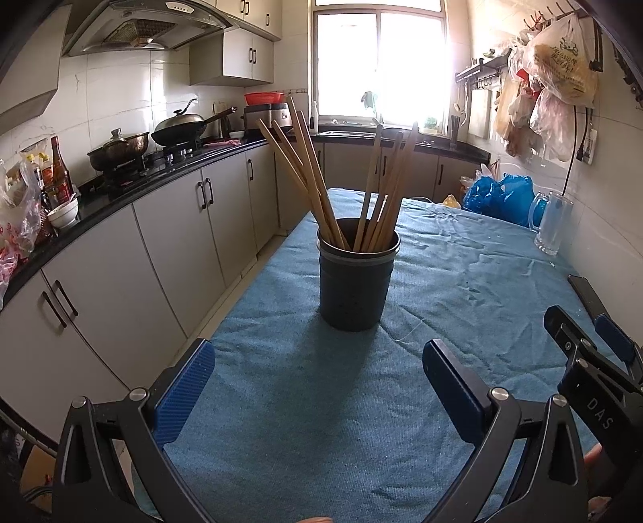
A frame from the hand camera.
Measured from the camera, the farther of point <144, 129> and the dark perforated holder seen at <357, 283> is point <144, 129>.
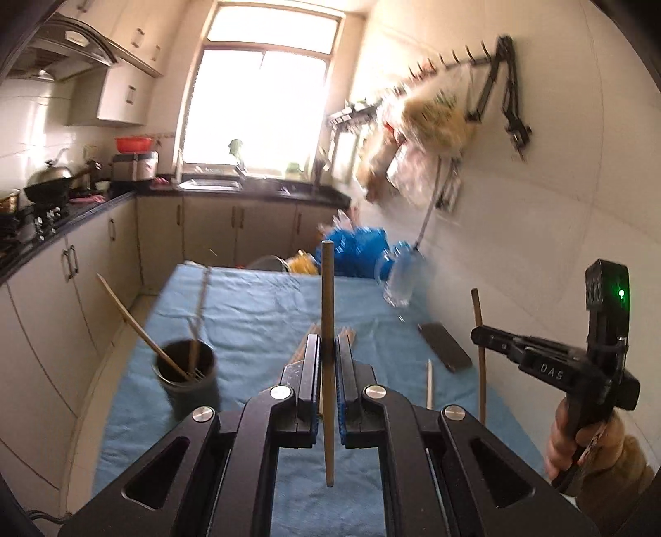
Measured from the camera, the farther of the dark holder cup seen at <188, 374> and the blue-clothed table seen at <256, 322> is the blue-clothed table.
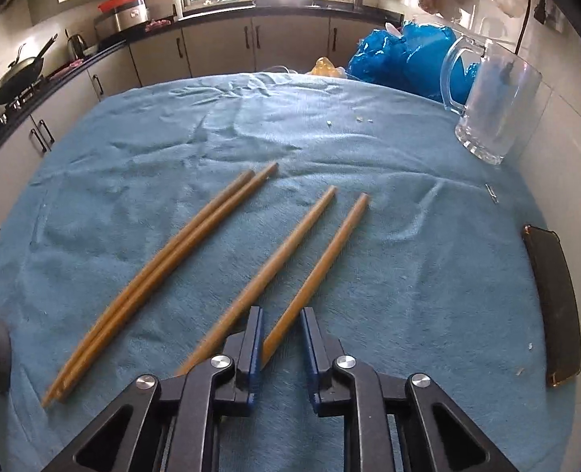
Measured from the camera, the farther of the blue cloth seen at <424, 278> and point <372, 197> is point <372, 197>.
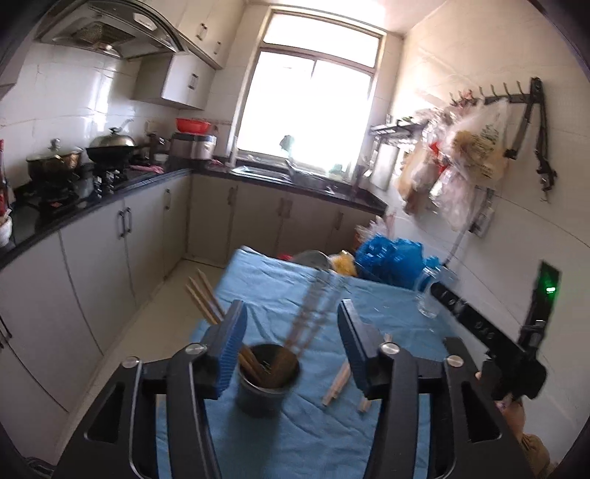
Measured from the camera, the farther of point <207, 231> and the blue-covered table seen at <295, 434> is point <207, 231>.
